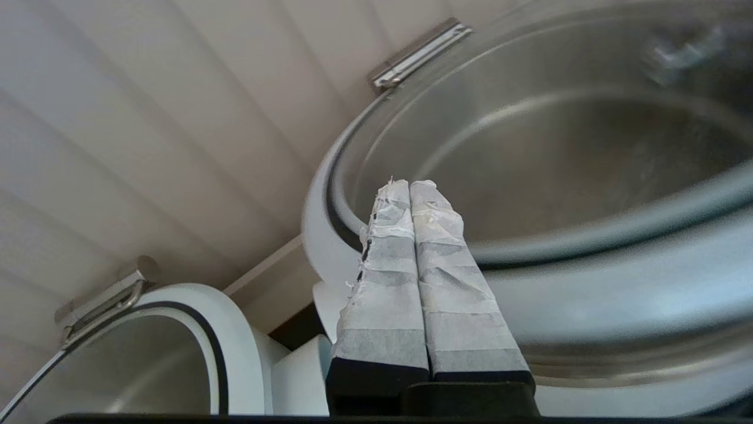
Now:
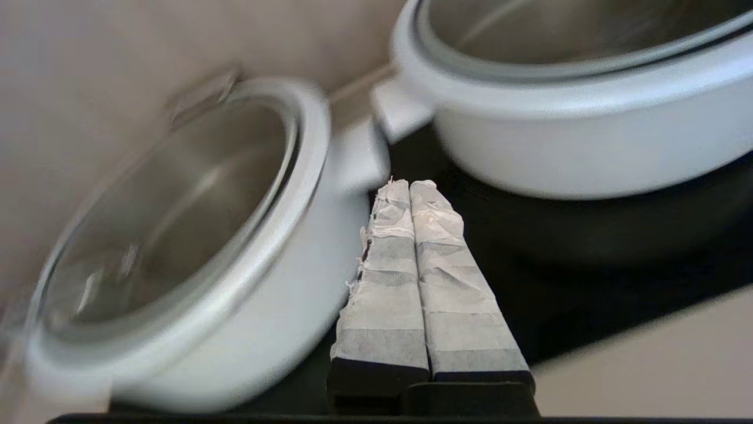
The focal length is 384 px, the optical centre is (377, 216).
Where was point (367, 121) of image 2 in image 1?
[313, 347]
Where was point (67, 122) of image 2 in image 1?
out of view
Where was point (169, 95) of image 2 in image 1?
[61, 299]
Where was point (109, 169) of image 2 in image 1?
out of view
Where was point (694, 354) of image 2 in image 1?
out of view
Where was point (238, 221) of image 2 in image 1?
out of view
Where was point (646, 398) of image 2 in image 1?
out of view
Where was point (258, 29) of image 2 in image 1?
[167, 209]
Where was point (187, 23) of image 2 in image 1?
[73, 221]
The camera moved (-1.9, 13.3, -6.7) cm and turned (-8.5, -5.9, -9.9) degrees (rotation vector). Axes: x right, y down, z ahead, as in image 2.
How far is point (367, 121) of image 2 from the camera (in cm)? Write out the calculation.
Match in image 1: (313, 347)
Lens distortion: small
Corrected for the turn = (313, 347) rotated by (8.5, 5.9, 9.9) degrees = (339, 276)
Parallax in y = 276 − 121 = 155 px
Pixels from centre = 276 − 216 = 60 px
Depth = (focal length × move down − pixels from centre × move ahead) / parallax = (384 × 13.3 − 60 × (-6.7)) / 155 = (5107.2 − (-402)) / 155 = 5509.2 / 155 = 35.5 cm
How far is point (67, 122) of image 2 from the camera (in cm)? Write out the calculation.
Match in image 1: out of view, so can't triangulate
Depth by eye ≈ 50.7 cm
